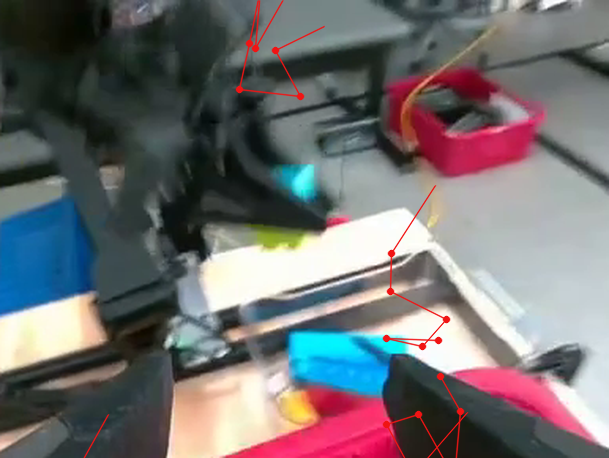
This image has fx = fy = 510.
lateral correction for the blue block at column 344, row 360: Right
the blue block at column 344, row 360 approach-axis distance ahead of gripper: 36.1 centimetres
